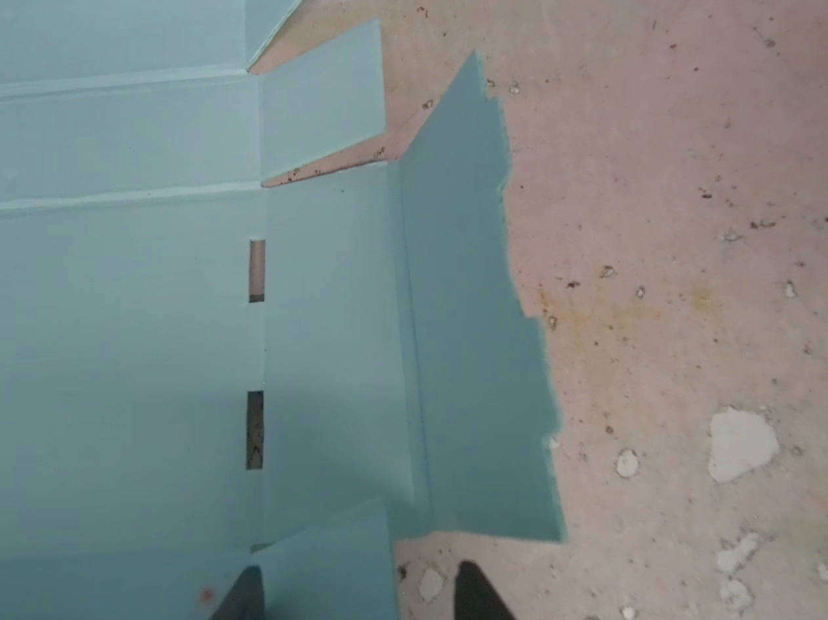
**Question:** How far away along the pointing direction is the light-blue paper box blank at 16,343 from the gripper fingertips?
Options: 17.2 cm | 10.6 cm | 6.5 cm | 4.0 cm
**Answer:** 6.5 cm

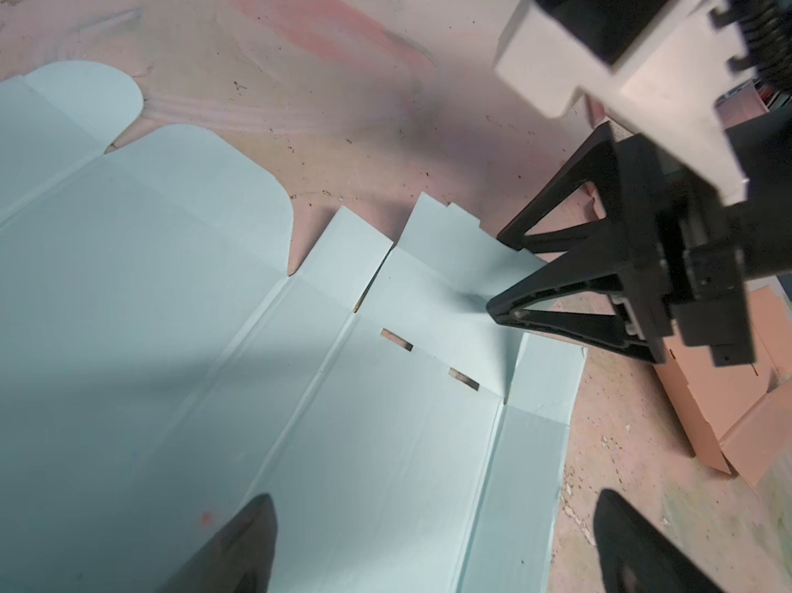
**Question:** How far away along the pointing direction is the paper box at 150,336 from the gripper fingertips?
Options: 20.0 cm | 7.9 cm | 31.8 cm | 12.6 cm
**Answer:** 7.9 cm

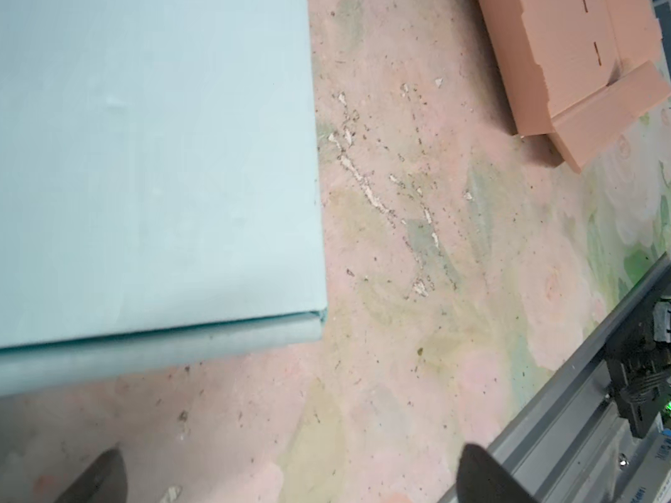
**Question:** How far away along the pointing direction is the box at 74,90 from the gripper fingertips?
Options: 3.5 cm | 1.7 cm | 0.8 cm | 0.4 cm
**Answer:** 3.5 cm

